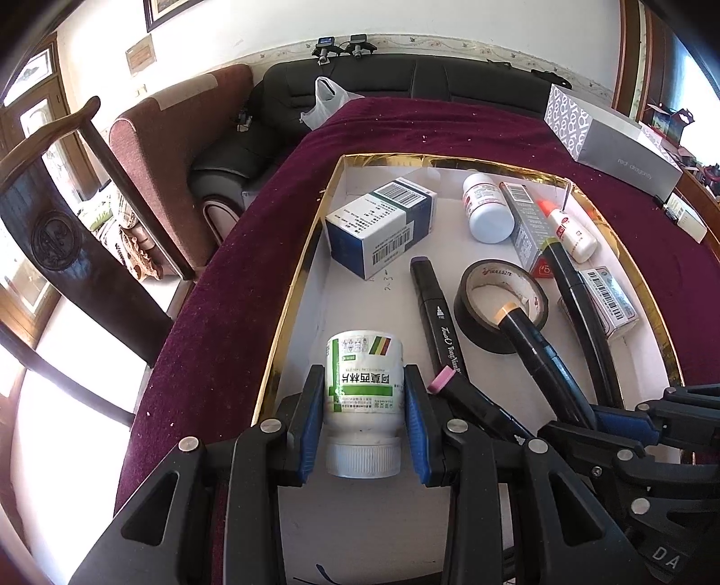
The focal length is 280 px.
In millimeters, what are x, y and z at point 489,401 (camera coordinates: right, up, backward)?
(52, -39, -98)

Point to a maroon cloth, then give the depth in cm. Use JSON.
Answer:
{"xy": [450, 130], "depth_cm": 35.4}

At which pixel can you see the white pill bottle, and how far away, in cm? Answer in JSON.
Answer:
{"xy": [363, 396], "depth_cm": 9.6}

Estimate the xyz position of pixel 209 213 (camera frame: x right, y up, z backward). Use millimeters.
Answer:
(-691, 418, -1078)

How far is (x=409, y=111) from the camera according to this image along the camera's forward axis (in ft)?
1.356

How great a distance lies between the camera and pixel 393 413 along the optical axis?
3.80 inches

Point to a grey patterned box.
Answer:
(607, 139)

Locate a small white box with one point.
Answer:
(686, 218)

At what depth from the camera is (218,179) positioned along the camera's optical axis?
947mm

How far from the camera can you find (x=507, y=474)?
0.063m

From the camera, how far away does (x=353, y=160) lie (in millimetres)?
212

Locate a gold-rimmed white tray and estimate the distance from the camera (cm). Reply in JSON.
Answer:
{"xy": [296, 288], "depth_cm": 12.6}

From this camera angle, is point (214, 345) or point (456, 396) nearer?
point (456, 396)

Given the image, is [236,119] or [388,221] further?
[236,119]

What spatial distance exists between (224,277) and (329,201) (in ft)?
0.303

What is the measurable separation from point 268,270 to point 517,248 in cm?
18.3

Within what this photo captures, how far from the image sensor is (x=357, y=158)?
21.1 cm

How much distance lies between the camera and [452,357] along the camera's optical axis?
0.125 meters

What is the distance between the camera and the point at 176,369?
14.0 cm

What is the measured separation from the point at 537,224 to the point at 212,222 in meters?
1.303

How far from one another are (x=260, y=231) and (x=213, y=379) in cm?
12.5

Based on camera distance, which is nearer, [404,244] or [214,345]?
[214,345]
